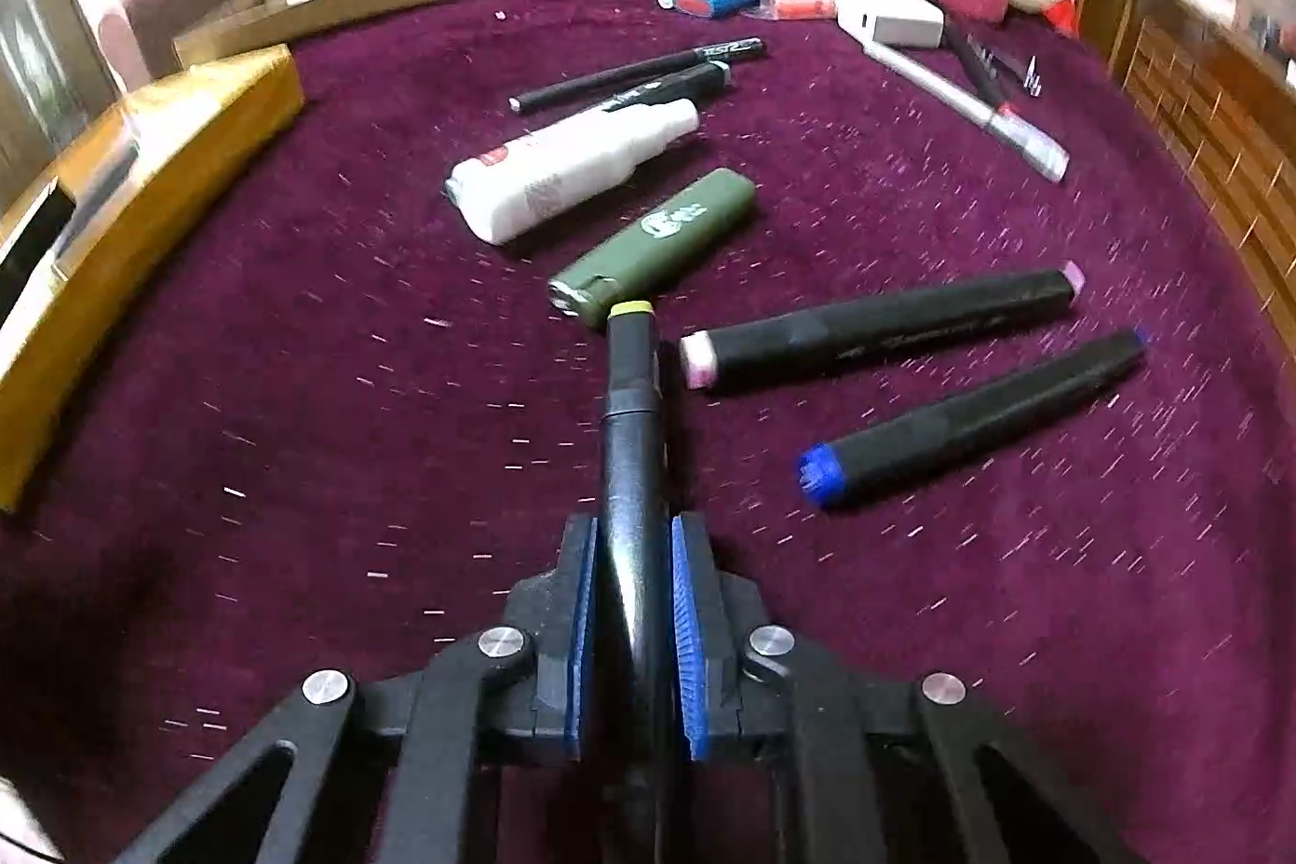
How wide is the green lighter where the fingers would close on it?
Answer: Approximately 0.022 m.
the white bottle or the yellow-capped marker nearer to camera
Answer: The yellow-capped marker.
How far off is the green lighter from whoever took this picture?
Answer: Approximately 0.170 m.
